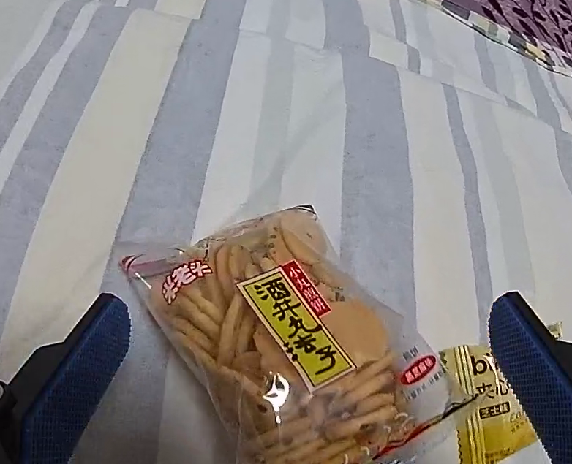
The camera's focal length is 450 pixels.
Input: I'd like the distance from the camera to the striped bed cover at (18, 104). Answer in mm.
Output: 163 millimetres from the camera.
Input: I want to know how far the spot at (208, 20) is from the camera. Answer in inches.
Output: 10.7 inches, roughly.
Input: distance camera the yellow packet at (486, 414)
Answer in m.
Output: Somewhere near 0.155 metres.
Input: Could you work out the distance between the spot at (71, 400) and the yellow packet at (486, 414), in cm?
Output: I get 14.6 centimetres.
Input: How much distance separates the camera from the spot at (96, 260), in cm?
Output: 14.9 centimetres.
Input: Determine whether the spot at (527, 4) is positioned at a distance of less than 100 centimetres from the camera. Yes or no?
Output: Yes.
